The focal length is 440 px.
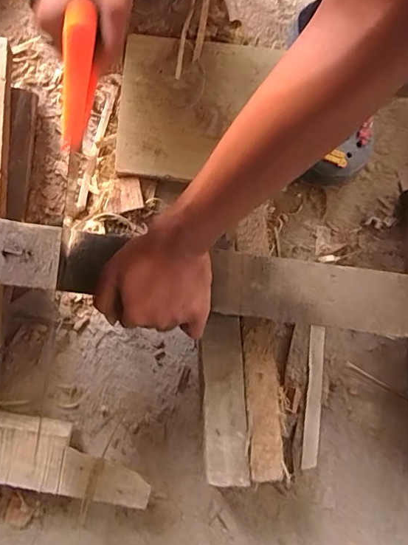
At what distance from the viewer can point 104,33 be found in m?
0.299

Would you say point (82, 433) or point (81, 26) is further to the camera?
point (82, 433)

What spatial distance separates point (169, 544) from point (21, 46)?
64.2cm

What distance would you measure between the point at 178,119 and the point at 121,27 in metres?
0.251

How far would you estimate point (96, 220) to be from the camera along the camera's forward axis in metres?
0.531

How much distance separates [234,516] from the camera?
55.3 centimetres

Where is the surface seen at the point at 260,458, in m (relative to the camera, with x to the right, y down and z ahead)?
(0.051, 0.176, 0.500)

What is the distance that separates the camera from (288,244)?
0.583 meters

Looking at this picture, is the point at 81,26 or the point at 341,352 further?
the point at 341,352

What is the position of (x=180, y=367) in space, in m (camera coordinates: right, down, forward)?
(-0.033, 0.104, 0.555)

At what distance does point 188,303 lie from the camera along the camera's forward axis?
16.69 inches

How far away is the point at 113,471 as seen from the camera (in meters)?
0.504

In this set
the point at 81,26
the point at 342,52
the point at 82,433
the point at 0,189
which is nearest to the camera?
the point at 342,52

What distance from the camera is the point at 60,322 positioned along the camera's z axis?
1.763 feet

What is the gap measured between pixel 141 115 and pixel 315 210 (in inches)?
10.21

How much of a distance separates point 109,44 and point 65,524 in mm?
502

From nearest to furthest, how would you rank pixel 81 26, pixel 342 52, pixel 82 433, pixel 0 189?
pixel 342 52 → pixel 81 26 → pixel 0 189 → pixel 82 433

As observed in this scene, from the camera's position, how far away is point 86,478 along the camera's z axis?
19.68 inches

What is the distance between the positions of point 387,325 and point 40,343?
15.09 inches

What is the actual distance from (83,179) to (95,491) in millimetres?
350

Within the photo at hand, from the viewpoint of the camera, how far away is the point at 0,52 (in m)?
0.471

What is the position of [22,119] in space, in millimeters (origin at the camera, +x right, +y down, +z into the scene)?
(-234, -198, 511)

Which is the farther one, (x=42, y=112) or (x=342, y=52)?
(x=42, y=112)
